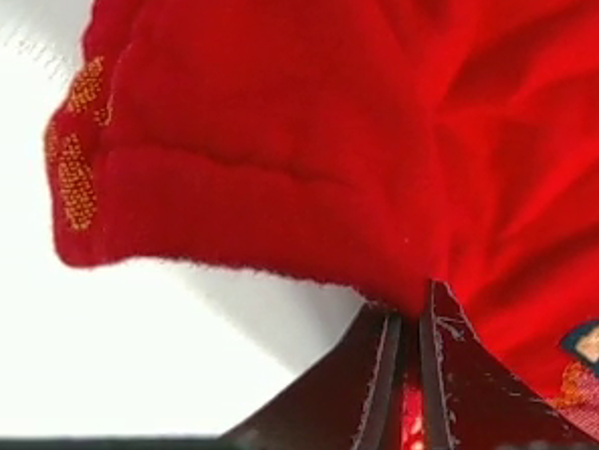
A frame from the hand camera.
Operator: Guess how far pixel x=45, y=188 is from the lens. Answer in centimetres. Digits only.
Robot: 26.4
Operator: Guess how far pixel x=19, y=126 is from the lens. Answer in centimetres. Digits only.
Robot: 25.2
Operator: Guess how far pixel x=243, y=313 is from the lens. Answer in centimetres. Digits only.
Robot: 31.7
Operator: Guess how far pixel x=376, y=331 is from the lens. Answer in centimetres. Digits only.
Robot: 11.4
